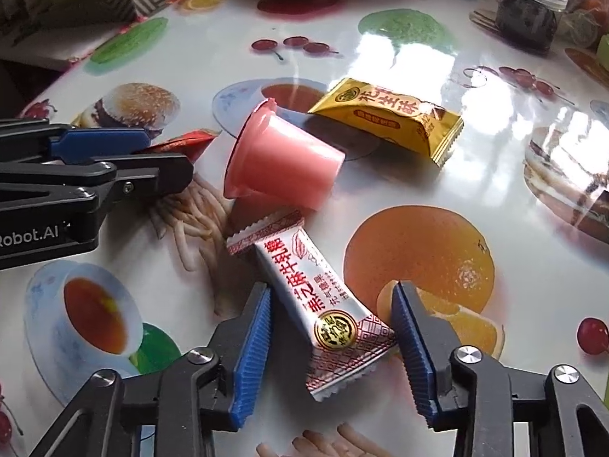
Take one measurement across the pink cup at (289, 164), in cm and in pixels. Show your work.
Physical size ≈ 4.2 cm
Edges: (236, 142), (333, 183)
Apparent size = √((333 - 236)² + (183 - 142)²) = 105 px
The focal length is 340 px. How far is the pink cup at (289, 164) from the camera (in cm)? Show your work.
Depth = focal length × physical size / apparent size = 340 × 4.2 / 105 = 13.6 cm
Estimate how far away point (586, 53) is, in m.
0.277
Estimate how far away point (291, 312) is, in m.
0.113
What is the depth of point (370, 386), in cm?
10.8
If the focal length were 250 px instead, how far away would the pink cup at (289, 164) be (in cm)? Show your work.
Depth = focal length × physical size / apparent size = 250 × 4.2 / 105 = 10.0 cm
